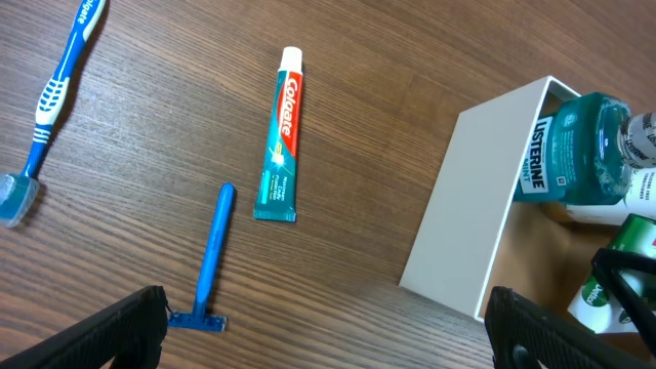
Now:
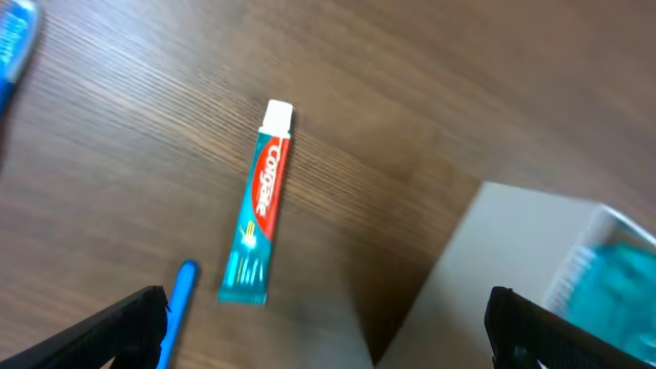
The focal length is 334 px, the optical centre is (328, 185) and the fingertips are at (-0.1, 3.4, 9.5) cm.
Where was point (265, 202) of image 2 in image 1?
[288, 125]
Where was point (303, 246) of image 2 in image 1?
[322, 171]
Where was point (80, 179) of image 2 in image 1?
[136, 118]
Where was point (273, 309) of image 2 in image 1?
[302, 228]
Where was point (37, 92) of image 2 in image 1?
[104, 52]
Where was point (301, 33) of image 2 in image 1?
[301, 5]
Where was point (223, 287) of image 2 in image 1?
[258, 205]
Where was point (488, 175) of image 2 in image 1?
[461, 109]
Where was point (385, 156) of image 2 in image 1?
[378, 95]
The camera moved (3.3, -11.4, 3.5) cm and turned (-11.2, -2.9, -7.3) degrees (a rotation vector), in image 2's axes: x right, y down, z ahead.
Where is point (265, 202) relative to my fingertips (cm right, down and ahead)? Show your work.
In image 1: (288, 125)
Lens distortion: small
Corrected for the turn = (288, 125) rotated by (11.2, 2.9, 7.3) degrees = (316, 51)
Parallax in y = 51 - 202 = -151 px
Pixels from centre = 51 - 185 = -134 px
Depth = (focal length · move down - pixels from centre · move ahead) / parallax = (334 · (-11.4) - (-134) · 3.5) / (-151) = (-3807.6 - (-469)) / (-151) = -3338.6 / (-151) = 22.1 cm
Right of the camera = (x - centre x) · depth / focal length = (265 - 328) · 22.1 / 334 = -4.2 cm
Down from the camera = (y - centre y) · depth / focal length = (202 - 185) · 22.1 / 334 = 1.1 cm
Offset = (right, down, depth) - fingertips = (-4.2, 1.1, 22.1) - (-0.1, 3.4, 9.5) = (-4.1, -2.3, 12.6) cm
Between the fingers? no
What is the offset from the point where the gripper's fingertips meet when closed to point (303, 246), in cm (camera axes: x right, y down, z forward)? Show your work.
In image 1: (322, 171)
Lens distortion: small
Corrected for the turn = (322, 171) rotated by (11.2, 2.9, 7.3) degrees = (345, 105)
Parallax in y = 105 - 246 = -141 px
Pixels from centre = 105 - 185 = -80 px
Depth = (focal length · move down - pixels from centre · move ahead) / parallax = (334 · (-11.4) - (-80) · 3.5) / (-141) = (-3807.6 - (-280)) / (-141) = -3527.6 / (-141) = 25.0 cm
Right of the camera = (x - centre x) · depth / focal length = (303 - 328) · 25.0 / 334 = -1.9 cm
Down from the camera = (y - centre y) · depth / focal length = (246 - 185) · 25.0 / 334 = 4.6 cm
Offset = (right, down, depth) - fingertips = (-1.9, 4.6, 25.0) - (-0.1, 3.4, 9.5) = (-1.8, 1.2, 15.5) cm
Between the fingers? no
